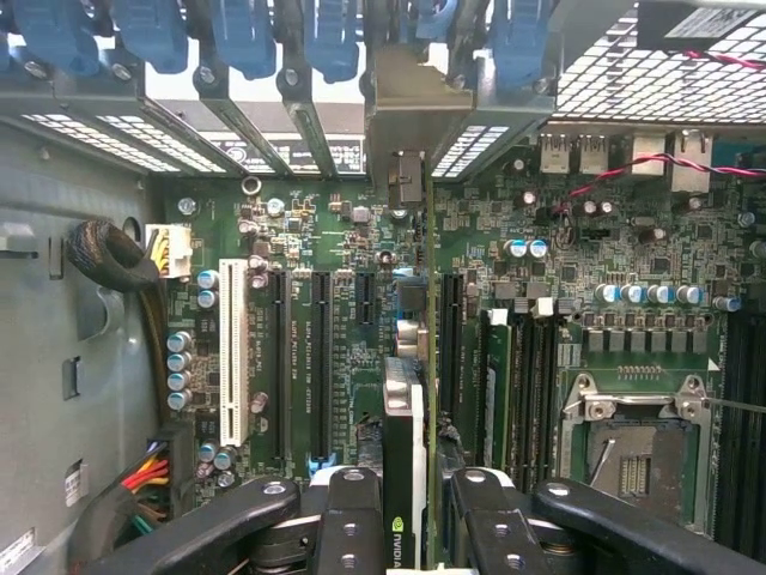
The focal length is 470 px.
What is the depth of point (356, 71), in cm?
10.9
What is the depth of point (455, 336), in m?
0.225
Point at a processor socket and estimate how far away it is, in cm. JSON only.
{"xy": [634, 449], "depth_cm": 23.3}
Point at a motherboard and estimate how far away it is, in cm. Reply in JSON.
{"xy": [348, 229], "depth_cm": 22.5}
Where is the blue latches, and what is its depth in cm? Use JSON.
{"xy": [329, 36], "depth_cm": 10.1}
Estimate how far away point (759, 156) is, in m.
0.222
